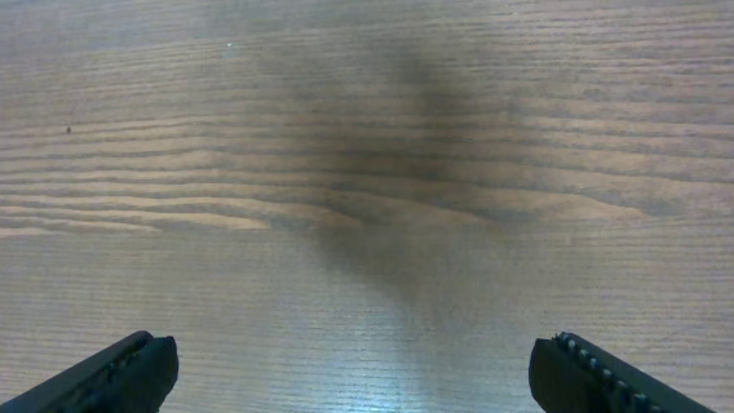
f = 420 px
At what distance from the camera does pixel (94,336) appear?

About 10.3 inches

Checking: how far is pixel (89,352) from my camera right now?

About 10.2 inches

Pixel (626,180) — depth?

About 9.7 inches

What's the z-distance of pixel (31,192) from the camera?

About 11.4 inches

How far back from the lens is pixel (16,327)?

About 10.6 inches

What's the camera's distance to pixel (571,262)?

About 9.4 inches

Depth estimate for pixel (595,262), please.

About 9.3 inches

